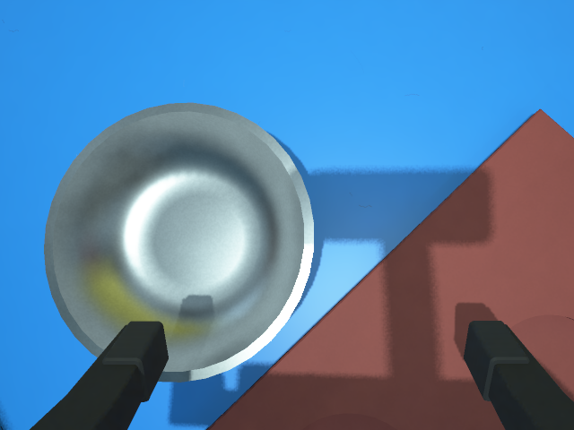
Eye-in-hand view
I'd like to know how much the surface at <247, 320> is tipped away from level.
Around 48°
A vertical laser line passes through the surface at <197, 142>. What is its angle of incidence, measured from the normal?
Around 48°
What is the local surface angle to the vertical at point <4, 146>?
Around 90°
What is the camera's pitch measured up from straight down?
Around 12°
